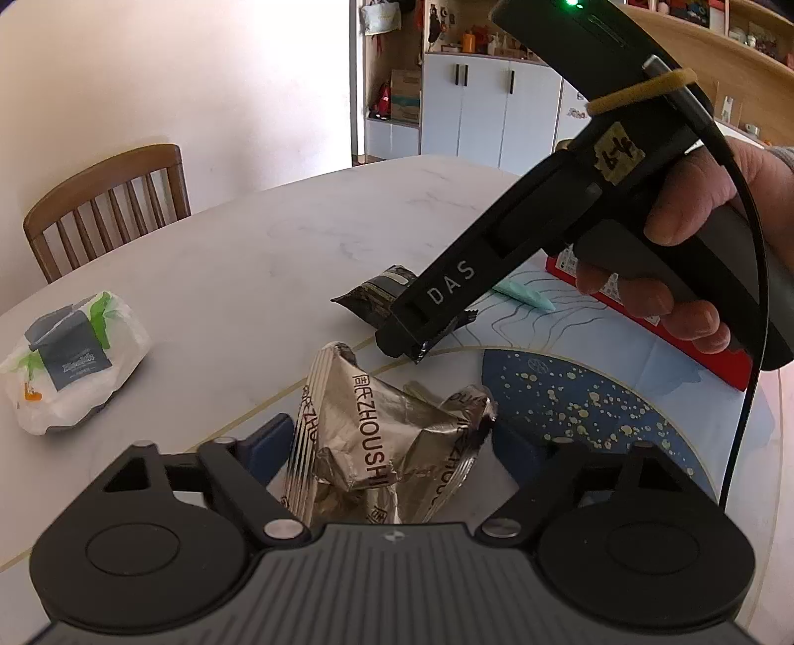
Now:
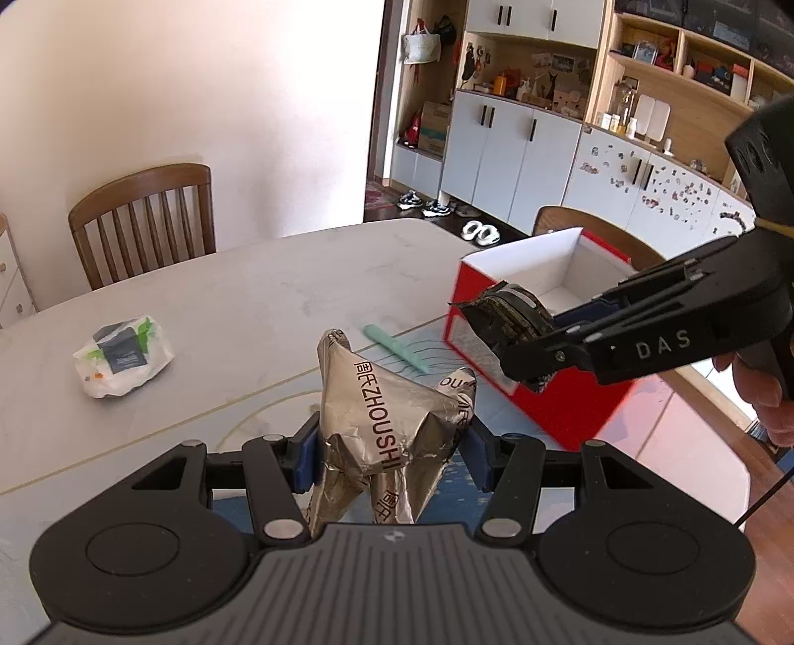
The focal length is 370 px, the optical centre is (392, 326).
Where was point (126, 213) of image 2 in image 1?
[89, 211]
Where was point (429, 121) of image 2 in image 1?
[399, 89]
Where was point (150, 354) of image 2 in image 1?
[113, 349]
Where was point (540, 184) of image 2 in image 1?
[527, 136]
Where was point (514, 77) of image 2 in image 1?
[482, 34]
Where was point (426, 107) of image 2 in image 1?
[394, 76]
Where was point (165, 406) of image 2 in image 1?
[146, 430]
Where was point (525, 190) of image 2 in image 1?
[513, 144]
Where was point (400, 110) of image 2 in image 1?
[367, 83]
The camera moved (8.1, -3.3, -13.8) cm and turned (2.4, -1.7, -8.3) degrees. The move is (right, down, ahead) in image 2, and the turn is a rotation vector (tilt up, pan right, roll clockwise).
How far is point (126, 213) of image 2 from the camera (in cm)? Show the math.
In image 1: (89, 211)
Lens distortion: too large to triangulate
Depth by eye ≈ 81.4 cm
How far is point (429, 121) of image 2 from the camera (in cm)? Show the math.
In image 1: (399, 89)
Lens distortion: too large to triangulate
Depth by eye ≈ 245.1 cm
